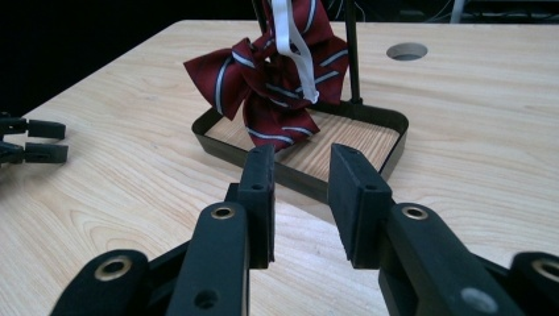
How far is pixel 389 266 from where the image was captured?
7.3cm

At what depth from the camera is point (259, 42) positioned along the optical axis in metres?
0.23

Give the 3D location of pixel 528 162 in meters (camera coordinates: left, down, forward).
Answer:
(-0.193, 0.004, 0.221)

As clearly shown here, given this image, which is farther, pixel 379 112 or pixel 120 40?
pixel 120 40

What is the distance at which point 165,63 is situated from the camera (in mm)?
520

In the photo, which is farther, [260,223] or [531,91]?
[531,91]

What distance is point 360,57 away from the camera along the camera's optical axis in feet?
1.26

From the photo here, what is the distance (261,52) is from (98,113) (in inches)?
13.35

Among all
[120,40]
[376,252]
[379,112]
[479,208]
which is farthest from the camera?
[120,40]

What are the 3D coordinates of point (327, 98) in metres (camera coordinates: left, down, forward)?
(-0.046, -0.057, 0.274)

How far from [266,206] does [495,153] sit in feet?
0.79

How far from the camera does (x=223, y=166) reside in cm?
29.3

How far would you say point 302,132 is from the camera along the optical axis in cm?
25.3

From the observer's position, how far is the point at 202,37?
1.873 ft

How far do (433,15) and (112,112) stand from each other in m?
1.85

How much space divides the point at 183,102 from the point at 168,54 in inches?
7.94

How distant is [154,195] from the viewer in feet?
0.94

